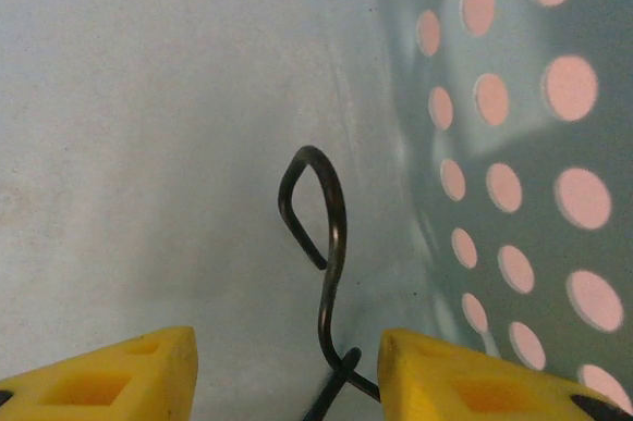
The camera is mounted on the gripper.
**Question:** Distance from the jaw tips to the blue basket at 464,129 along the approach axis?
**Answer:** 8 millimeters

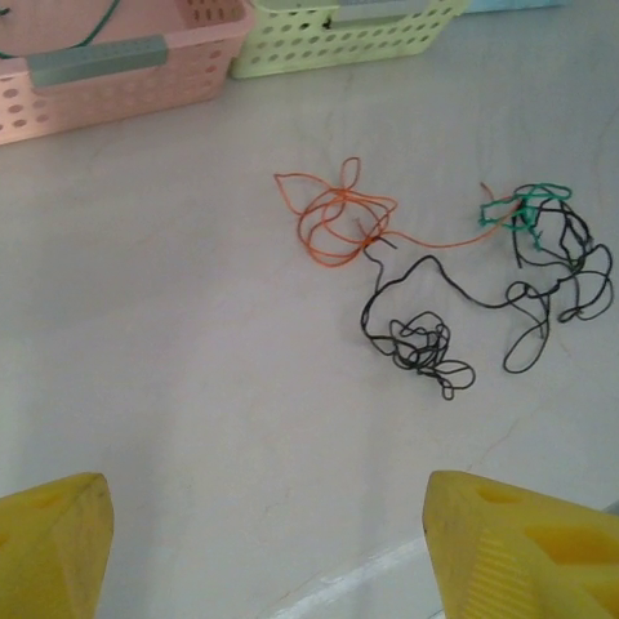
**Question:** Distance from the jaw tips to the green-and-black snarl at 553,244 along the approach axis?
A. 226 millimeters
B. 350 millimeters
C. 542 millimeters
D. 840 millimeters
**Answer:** B

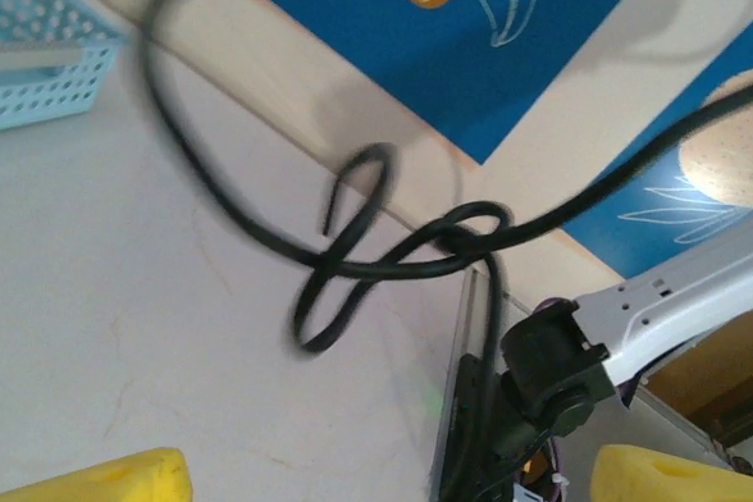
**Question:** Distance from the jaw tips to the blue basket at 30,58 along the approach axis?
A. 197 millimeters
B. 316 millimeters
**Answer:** B

